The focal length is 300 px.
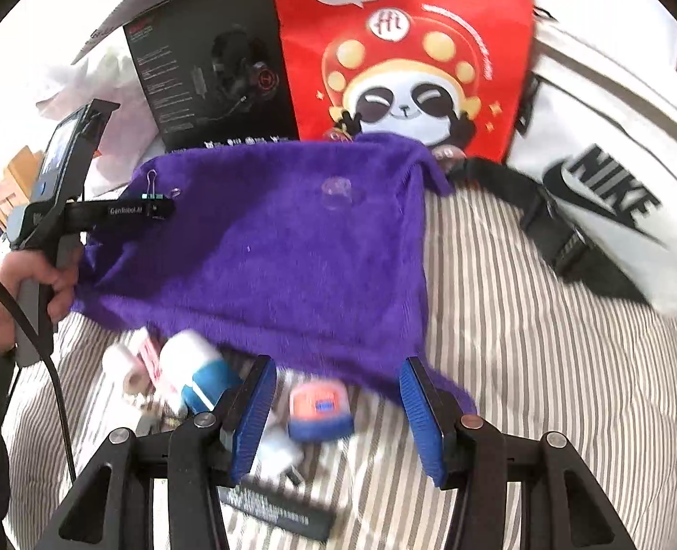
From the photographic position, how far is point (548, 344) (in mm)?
173

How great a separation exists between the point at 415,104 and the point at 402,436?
274 mm

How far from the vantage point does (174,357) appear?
14.9 centimetres

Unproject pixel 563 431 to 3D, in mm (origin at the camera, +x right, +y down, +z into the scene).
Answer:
(148, 101, 134)

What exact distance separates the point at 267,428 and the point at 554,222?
25.6 centimetres

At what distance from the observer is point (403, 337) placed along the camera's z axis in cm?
14.9

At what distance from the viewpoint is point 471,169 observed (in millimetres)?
260

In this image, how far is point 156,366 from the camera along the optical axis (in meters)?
0.168

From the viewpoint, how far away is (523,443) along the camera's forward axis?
0.060m

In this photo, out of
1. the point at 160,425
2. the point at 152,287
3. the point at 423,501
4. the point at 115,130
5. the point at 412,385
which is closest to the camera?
the point at 412,385

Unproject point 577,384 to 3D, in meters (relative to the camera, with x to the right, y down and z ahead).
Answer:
(0.170, 0.076, 0.151)

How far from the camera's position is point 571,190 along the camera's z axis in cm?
20.8

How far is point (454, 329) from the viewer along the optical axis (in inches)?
7.49

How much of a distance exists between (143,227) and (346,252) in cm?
23.5

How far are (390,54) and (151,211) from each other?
0.252m

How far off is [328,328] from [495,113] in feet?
0.832

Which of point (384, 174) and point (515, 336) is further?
point (384, 174)

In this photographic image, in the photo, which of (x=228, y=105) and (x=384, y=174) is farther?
(x=228, y=105)

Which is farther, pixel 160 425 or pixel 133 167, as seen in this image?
pixel 133 167

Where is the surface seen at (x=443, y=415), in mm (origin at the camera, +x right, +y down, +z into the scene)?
(29, 39, 72)

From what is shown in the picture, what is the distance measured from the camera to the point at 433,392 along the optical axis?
0.273 ft

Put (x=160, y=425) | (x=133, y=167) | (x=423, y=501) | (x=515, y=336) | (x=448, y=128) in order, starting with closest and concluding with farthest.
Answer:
(x=423, y=501), (x=160, y=425), (x=515, y=336), (x=448, y=128), (x=133, y=167)

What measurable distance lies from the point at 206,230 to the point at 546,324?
1.001ft
